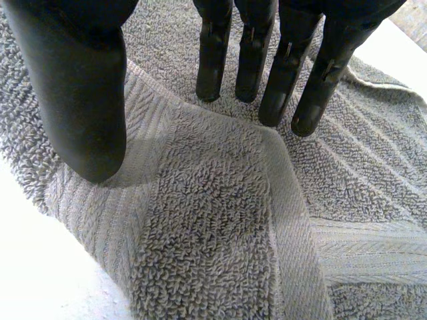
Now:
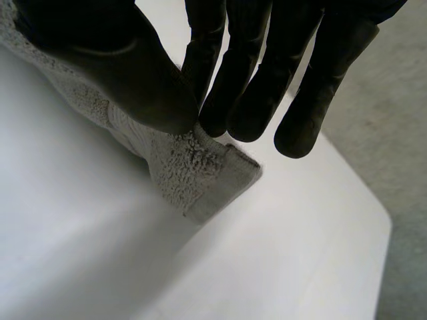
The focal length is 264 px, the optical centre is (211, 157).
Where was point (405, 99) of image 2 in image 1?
out of view
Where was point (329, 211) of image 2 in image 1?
out of view
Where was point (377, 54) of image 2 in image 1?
out of view
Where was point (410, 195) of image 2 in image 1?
out of view
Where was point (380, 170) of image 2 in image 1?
out of view
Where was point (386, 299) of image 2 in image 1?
out of view
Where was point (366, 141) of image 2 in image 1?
out of view
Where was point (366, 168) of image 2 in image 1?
out of view
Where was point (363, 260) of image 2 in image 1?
out of view
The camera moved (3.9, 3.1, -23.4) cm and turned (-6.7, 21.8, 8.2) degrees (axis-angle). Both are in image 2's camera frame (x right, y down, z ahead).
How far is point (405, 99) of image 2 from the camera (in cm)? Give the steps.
In image 1: out of view, so can't triangulate
Depth by eye ~ 61.1 cm
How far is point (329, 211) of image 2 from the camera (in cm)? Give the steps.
In image 1: out of view, so can't triangulate
Depth by eye ~ 52.1 cm
